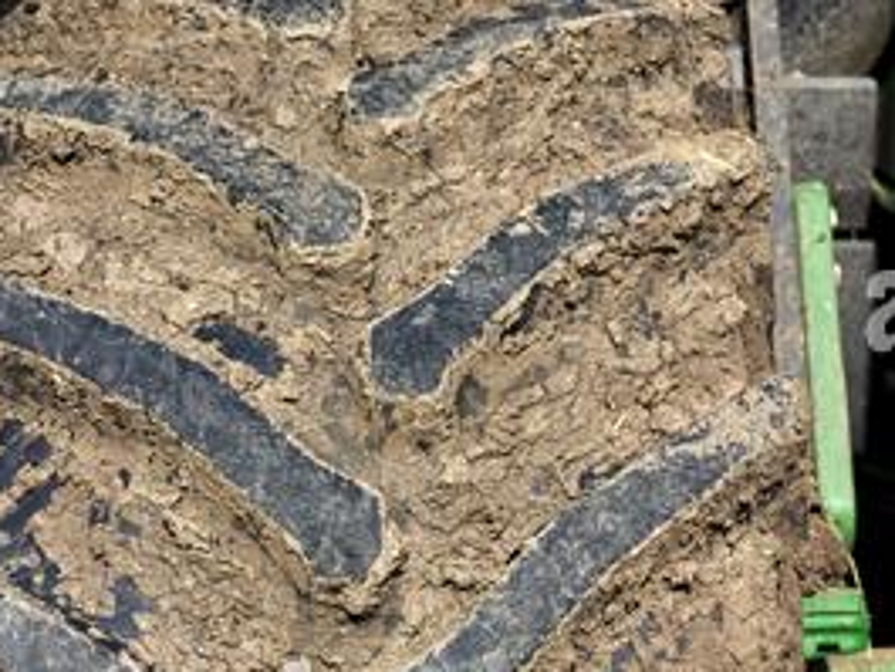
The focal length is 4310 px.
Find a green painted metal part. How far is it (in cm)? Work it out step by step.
Position in the image: (825, 359)
Endpoints: (808, 184), (849, 545)
Size in the image = √((849 − 808)² + (545 − 184)²) = 363 px
Real size ≈ 25.0 cm
Distance = focal length × real size / size in the image = 4310 × 25.0 / 363 = 296.8 cm
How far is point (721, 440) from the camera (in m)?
2.230
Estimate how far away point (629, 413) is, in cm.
224.1
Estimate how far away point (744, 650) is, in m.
2.252
